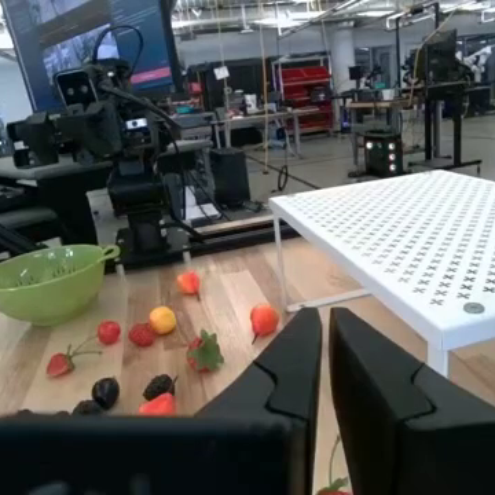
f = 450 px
**Is there more horizontal room between the strawberry @ (x=109, y=327) and the left edge of the photo than between it and the right edge?**
no

**If the robot was trying to centre the strawberry @ (x=109, y=327), did its aim overshoot to the left?**
no

